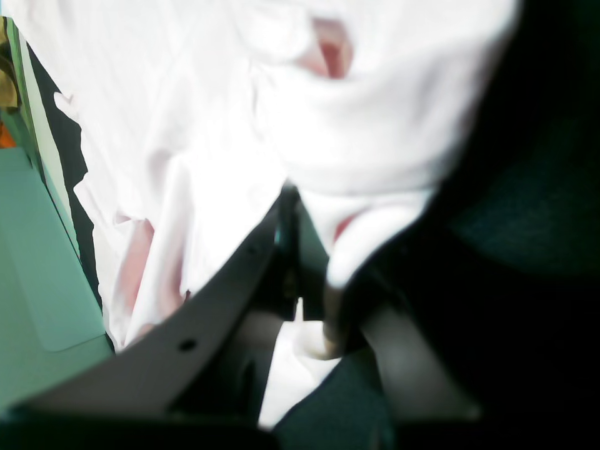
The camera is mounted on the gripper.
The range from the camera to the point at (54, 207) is 82.2cm.
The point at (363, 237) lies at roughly 8.4cm from the camera.
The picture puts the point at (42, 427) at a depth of 4.0cm.
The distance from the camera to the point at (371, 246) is 8.3cm.
